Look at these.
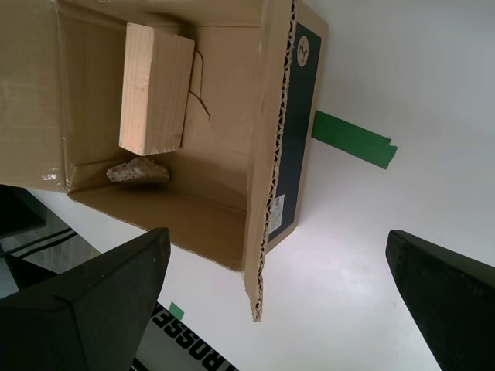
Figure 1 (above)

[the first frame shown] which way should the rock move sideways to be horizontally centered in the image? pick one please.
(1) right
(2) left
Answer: 1
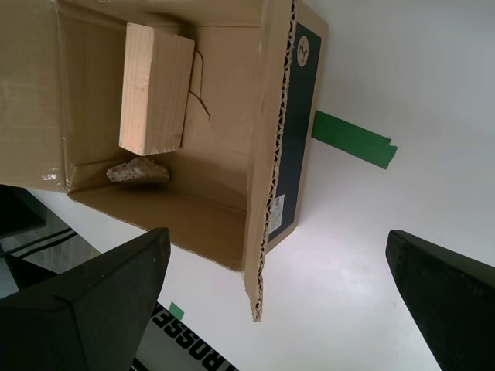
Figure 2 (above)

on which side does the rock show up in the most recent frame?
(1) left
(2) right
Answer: 1
